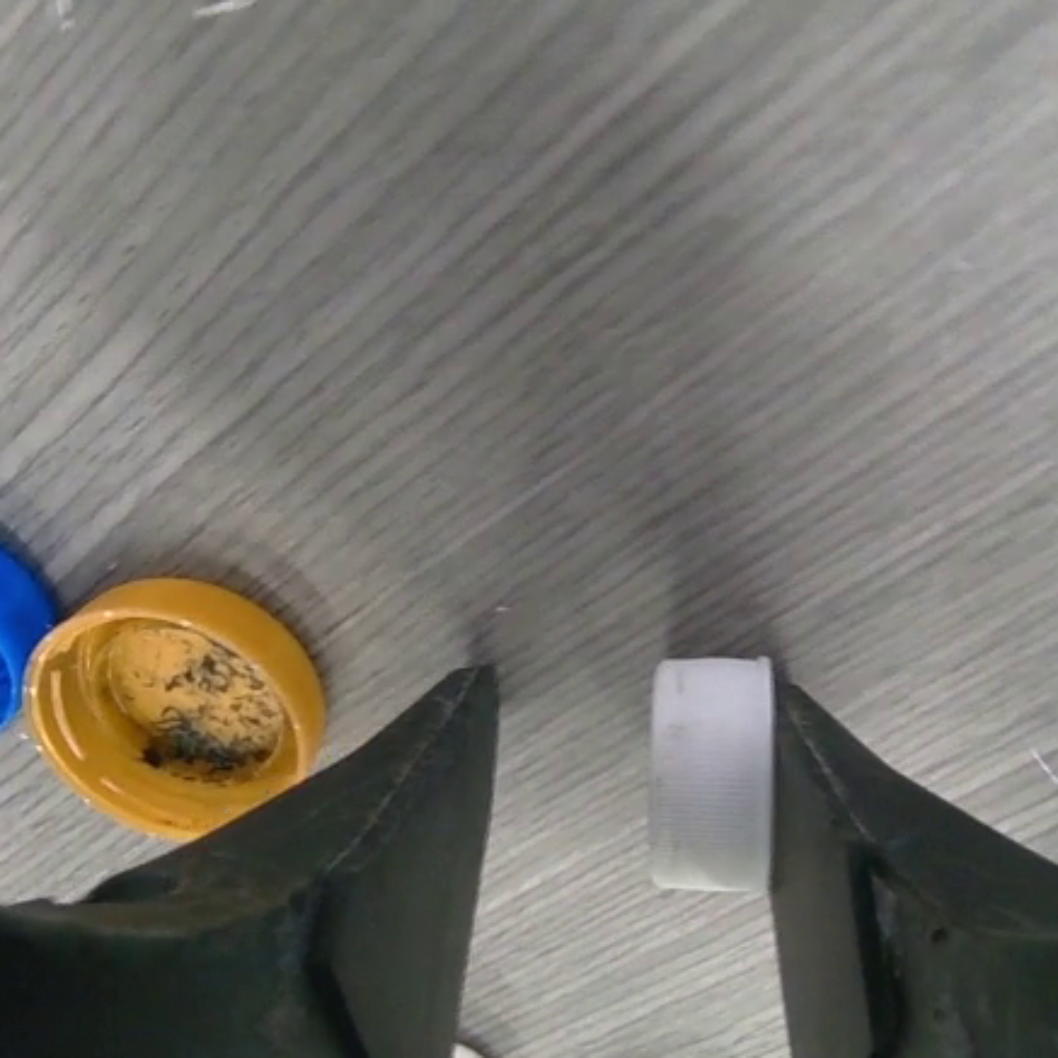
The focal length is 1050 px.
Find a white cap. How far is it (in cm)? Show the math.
Location: (710, 691)
Opposite edges: (711, 659), (711, 889)
Size in pixels = 889 - 659 = 230 px
Actual size ≈ 3.0 cm
Depth = focal length · actual size / size in pixels = 1050 · 3.0 / 230 = 13.7 cm
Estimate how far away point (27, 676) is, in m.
0.144
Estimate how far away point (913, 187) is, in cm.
11.6
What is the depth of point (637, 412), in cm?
13.2
